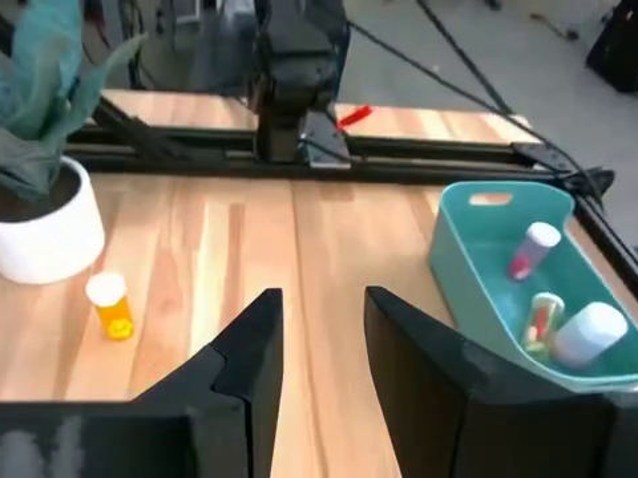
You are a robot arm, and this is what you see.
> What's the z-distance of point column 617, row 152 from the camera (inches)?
92.1 inches
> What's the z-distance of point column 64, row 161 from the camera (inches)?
14.5 inches
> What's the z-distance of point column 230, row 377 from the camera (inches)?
2.5 inches
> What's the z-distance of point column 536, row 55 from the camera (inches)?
124.1 inches
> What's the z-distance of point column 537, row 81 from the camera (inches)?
111.5 inches
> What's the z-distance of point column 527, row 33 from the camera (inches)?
135.3 inches
